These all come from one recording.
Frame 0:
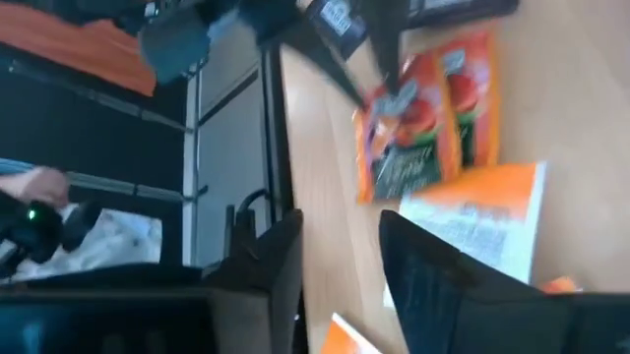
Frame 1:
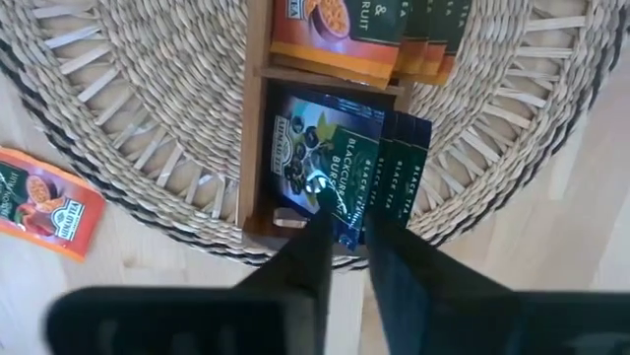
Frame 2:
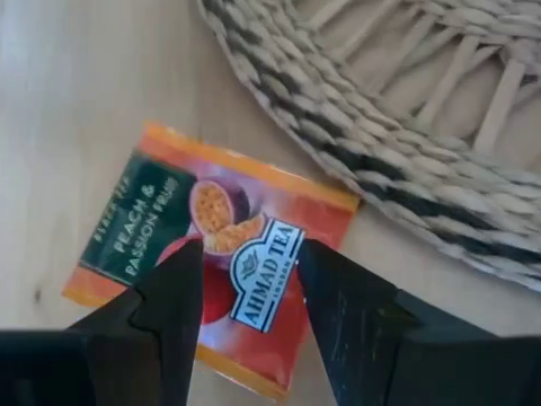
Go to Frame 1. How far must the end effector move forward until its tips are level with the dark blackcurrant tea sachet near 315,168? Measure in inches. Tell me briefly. Looks like 2.1 inches.
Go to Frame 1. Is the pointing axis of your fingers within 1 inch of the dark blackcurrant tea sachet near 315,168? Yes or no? yes
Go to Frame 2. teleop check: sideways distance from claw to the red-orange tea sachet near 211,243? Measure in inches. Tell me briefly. Around 0.6 inches left.
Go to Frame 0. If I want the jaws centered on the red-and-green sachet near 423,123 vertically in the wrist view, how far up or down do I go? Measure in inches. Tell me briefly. Approximately 0.8 inches up.
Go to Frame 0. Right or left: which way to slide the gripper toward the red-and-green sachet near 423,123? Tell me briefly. Hmm, right.
